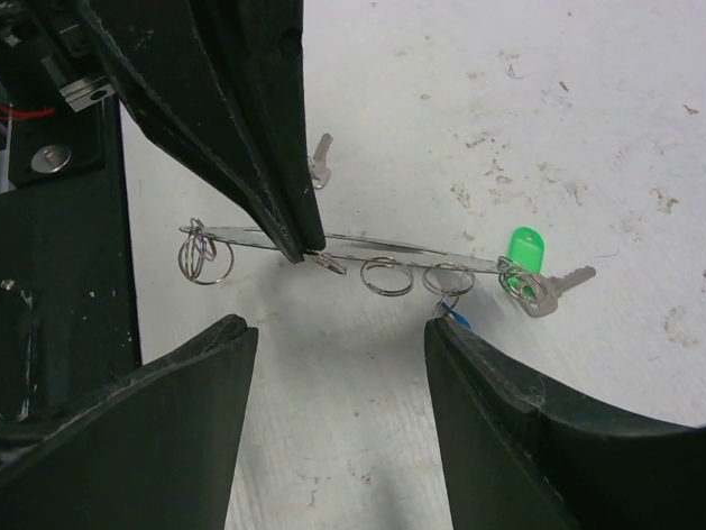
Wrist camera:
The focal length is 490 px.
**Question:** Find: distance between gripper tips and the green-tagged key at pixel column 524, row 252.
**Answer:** Around 19.5 cm, I'd say.

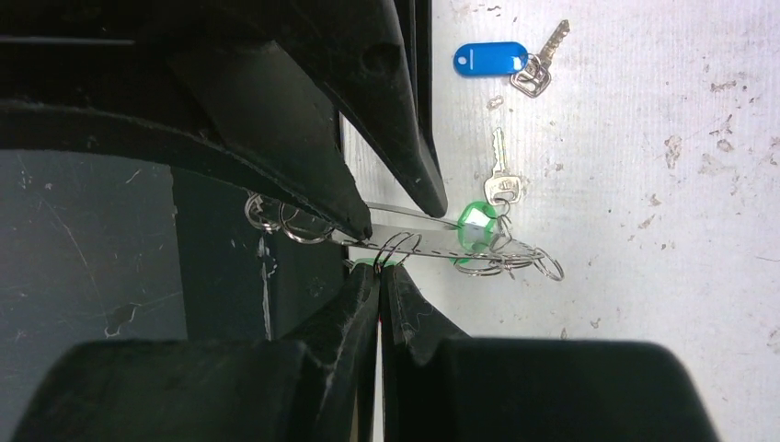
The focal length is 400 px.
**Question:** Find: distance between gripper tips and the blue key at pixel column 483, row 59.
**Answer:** Around 18.8 cm, I'd say.

